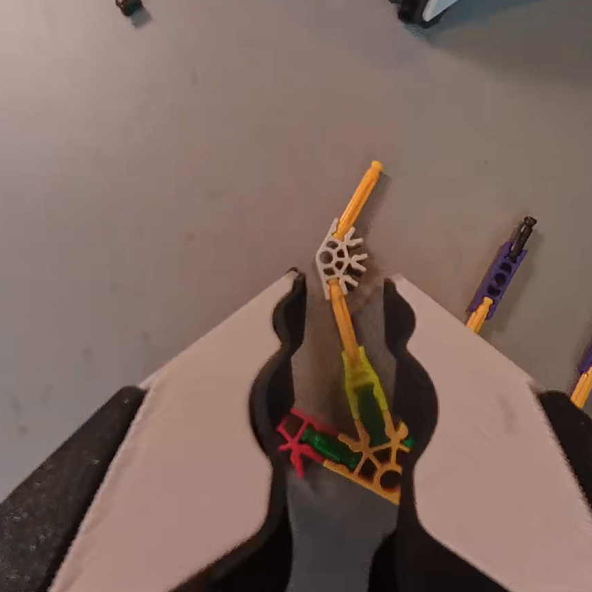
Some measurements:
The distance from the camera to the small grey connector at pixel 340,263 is 15.8 cm.
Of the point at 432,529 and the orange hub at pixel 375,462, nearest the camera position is the point at 432,529.
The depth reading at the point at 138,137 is 16.8 cm.
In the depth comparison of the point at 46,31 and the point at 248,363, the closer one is the point at 248,363.
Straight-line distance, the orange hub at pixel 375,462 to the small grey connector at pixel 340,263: 5.7 cm.
